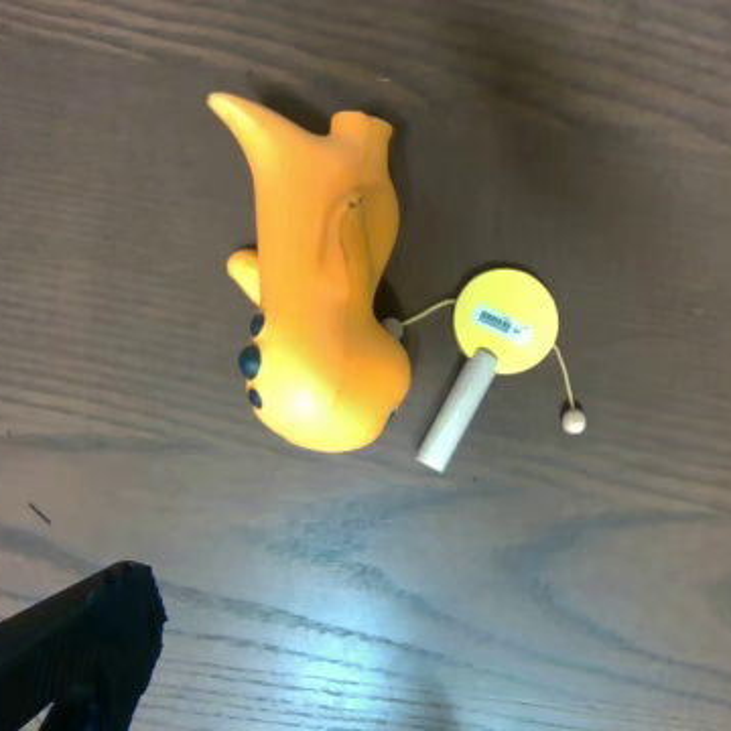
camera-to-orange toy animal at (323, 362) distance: 9.9 inches.
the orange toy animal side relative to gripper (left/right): Left.
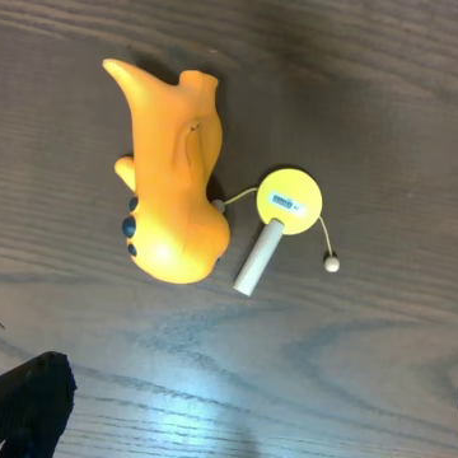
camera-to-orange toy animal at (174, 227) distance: 9.9 inches.
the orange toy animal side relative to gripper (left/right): Left.
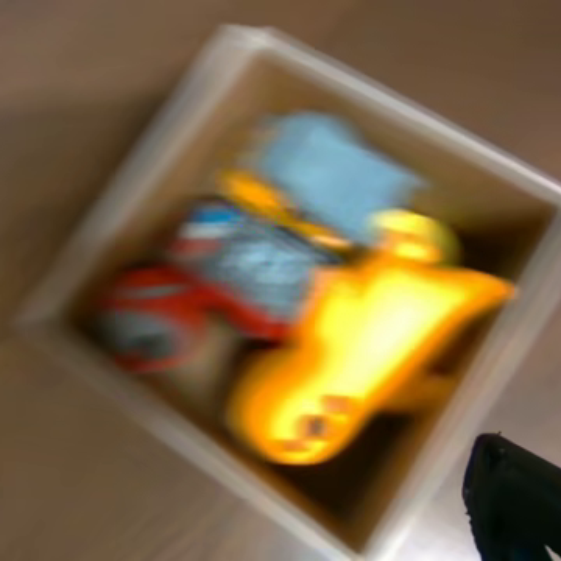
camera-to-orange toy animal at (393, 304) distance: 9.5 inches.
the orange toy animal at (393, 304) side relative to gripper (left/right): Right.
